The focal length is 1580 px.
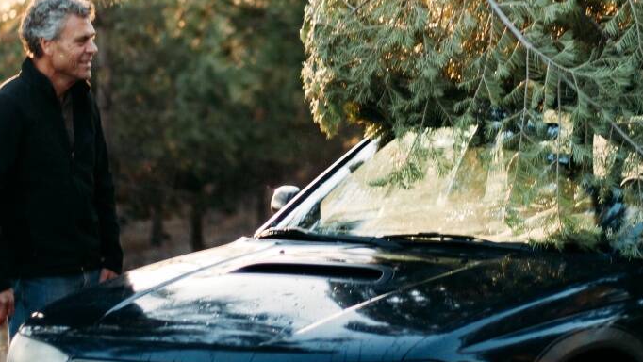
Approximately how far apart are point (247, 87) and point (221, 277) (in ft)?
54.3

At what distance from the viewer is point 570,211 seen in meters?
5.21

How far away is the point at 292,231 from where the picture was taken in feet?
19.2

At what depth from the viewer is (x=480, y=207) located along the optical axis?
5.46m

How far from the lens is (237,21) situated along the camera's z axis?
21135mm

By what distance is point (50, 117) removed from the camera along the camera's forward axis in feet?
19.4

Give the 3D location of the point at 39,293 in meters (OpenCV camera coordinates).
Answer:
(-1.05, 0.42, 5.92)

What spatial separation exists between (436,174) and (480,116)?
0.88 ft

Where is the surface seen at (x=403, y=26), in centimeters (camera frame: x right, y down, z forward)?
(29, -55, 562)

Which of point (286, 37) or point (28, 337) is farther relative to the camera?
point (286, 37)

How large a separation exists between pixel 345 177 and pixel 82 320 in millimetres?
1462

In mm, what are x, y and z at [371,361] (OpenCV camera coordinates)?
(137, 489, 4267)

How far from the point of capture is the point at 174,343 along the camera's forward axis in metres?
4.53

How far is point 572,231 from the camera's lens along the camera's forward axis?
515 centimetres

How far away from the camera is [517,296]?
4644mm

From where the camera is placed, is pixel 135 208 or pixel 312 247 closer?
pixel 312 247

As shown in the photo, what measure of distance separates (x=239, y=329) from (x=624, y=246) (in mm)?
1368

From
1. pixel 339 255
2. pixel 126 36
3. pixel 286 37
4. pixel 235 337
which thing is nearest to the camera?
pixel 235 337

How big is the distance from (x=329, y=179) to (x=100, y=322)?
1.51 m

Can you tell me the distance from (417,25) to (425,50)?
10 centimetres

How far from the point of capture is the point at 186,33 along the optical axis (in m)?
24.8

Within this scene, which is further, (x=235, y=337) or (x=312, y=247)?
(x=312, y=247)

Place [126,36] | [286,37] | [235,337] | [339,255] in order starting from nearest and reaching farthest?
1. [235,337]
2. [339,255]
3. [286,37]
4. [126,36]
